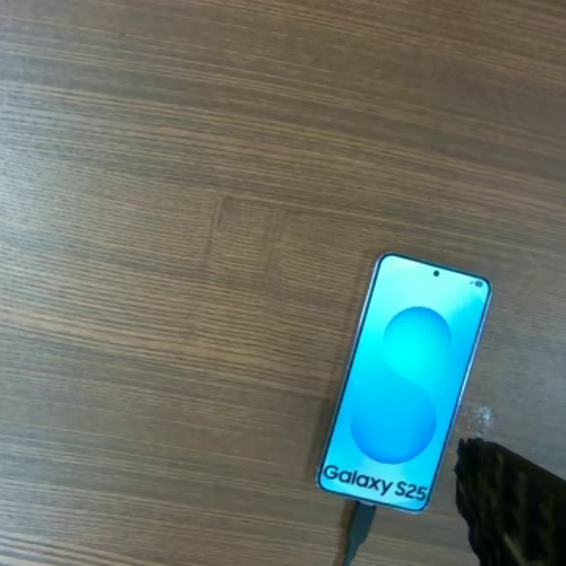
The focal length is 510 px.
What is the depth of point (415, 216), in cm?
30.2
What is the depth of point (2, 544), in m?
0.302
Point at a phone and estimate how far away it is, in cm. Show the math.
Pixel: (426, 299)
Edges: (372, 502), (436, 267)
Size in pixels = sqrt((436 - 372)^2 + (502 - 267)^2) = 244 px
Real size: about 14.4 cm
Depth = focal length * real size / size in pixels = 510 * 14.4 / 244 = 30.1 cm
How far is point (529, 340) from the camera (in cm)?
30.9
